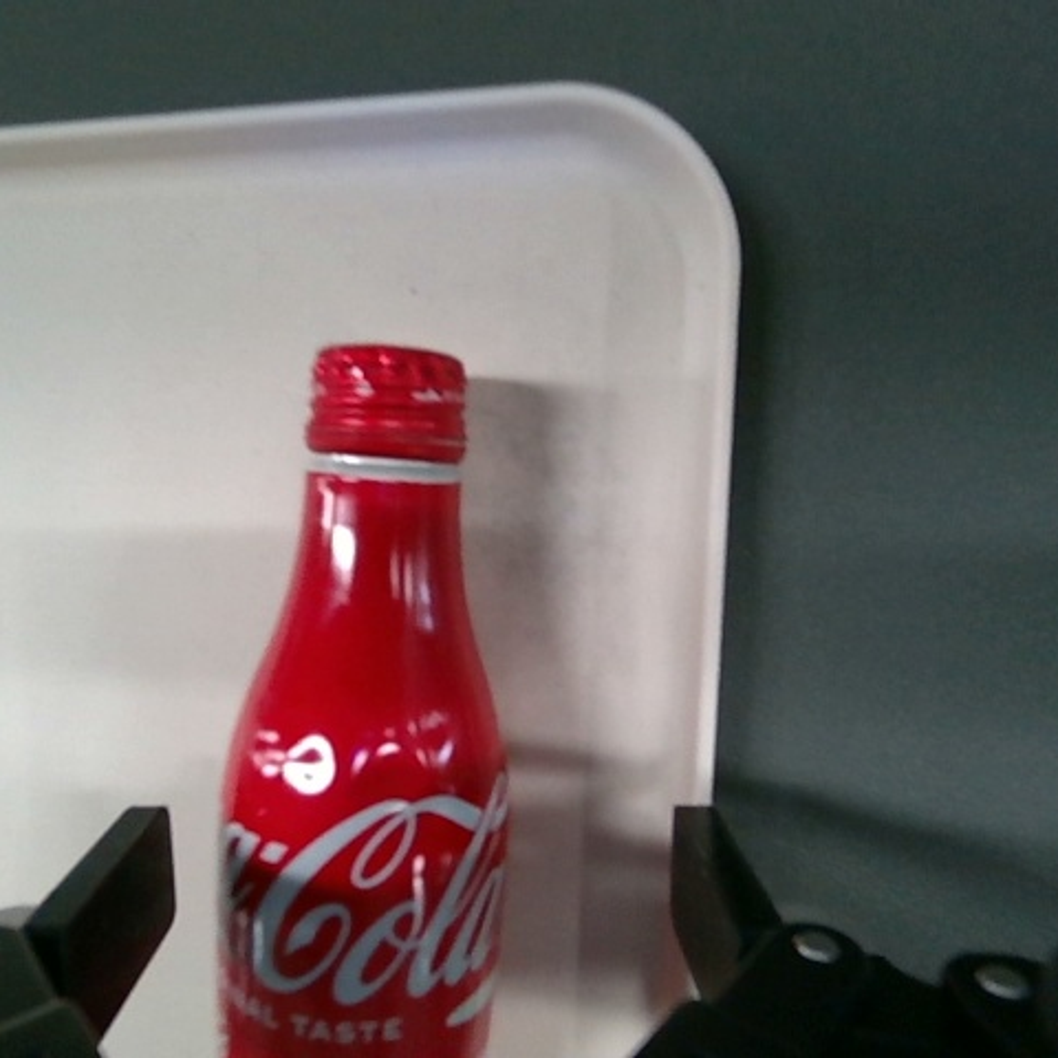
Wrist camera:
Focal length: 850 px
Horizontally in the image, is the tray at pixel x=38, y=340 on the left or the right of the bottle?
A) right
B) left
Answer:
B)
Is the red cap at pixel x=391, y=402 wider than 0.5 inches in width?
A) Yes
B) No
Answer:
A)
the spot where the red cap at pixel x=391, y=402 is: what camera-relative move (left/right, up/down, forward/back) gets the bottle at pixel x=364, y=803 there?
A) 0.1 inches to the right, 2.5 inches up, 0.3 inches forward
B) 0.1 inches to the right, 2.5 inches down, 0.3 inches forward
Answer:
A)
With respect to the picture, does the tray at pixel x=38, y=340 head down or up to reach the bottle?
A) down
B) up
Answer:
A)
